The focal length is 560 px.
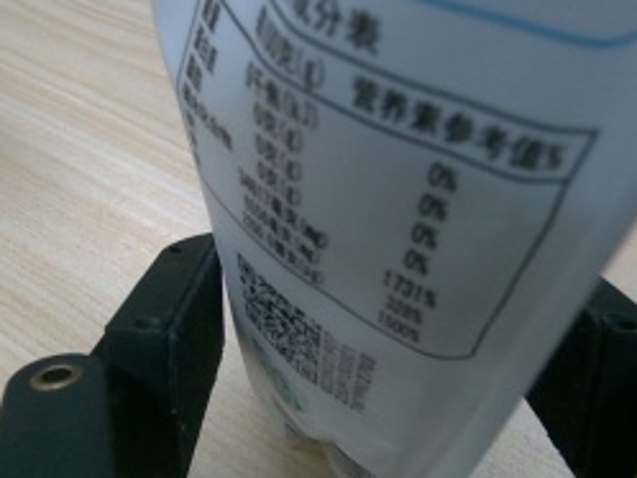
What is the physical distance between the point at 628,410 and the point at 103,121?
0.610ft

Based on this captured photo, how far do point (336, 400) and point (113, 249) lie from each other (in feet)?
0.385

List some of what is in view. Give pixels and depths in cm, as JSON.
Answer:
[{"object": "bag", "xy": [385, 126], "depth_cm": 4.2}]

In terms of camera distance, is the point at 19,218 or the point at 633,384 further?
the point at 19,218

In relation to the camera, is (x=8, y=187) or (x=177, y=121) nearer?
(x=8, y=187)

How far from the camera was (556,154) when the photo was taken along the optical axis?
0.150ft

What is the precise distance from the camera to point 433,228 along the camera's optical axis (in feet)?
0.148

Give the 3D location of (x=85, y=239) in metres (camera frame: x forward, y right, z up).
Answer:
(0.169, -0.071, 0.000)

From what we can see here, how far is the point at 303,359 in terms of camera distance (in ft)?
0.227

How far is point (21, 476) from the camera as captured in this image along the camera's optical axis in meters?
0.051

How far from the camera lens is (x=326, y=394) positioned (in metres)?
0.071

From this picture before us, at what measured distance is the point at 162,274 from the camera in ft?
0.272

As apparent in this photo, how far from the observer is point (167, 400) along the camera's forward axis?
0.071 metres

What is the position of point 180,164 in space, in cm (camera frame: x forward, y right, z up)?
(18.9, -4.7, 2.5)

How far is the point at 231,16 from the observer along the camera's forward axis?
4.7 centimetres

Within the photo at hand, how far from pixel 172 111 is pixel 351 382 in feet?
0.541

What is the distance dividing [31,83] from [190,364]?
18.3 cm

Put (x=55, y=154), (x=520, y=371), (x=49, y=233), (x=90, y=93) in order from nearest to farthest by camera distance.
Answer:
1. (x=520, y=371)
2. (x=49, y=233)
3. (x=55, y=154)
4. (x=90, y=93)
